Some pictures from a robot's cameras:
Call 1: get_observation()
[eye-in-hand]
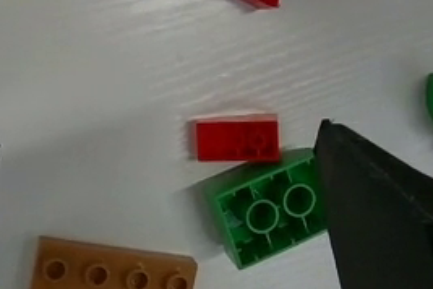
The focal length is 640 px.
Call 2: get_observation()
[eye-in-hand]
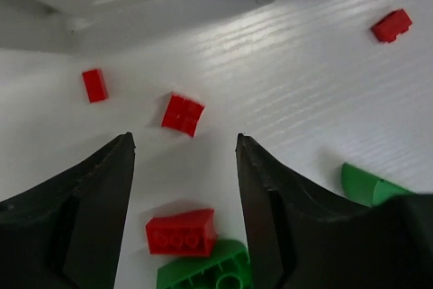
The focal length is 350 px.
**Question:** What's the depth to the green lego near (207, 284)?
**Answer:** 16.9 cm

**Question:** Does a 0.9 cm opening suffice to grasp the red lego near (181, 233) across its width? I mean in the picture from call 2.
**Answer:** No

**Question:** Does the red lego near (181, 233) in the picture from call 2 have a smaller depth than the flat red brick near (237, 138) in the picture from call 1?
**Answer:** Yes

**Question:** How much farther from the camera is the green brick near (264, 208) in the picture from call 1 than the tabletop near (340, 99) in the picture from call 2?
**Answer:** 6.3 cm

